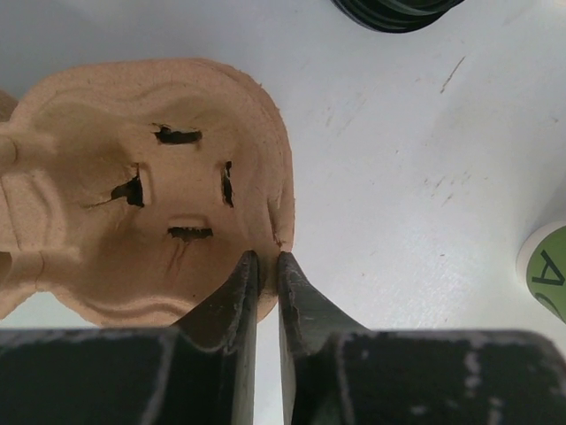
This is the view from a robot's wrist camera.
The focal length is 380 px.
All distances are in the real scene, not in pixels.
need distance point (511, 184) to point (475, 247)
The actual distance between point (511, 184) and point (475, 247) is close to 5.1 cm.
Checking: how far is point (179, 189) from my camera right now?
The picture puts point (179, 189) at a depth of 16.9 cm.
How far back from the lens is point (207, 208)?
The range from the camera to point (207, 208) is 16.9 cm.
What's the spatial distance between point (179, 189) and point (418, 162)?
distance from point (179, 189) to point (418, 162) is roughly 16.4 cm
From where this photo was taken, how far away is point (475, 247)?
Point (475, 247) sits 28.2 cm from the camera.
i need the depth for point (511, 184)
The distance from the camera to point (511, 184) is 27.1 cm.
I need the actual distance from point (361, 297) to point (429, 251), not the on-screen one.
Straight-line distance, point (361, 297) to point (429, 251): 5.9 cm.
